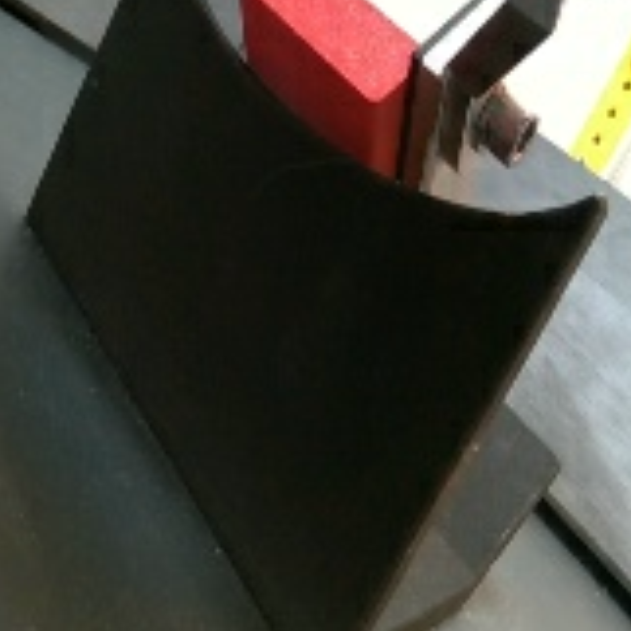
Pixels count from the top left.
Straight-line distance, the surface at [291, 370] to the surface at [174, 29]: 7 centimeters.
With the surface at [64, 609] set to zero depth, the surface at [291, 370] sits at 3 centimeters.
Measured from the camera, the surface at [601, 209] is 9 centimeters away.
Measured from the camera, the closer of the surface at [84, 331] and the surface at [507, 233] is the surface at [507, 233].
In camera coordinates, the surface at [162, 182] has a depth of 14 centimeters.
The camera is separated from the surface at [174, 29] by 14 centimeters.
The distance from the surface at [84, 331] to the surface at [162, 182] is 3 centimeters.
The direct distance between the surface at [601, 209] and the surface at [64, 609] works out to 9 centimeters.
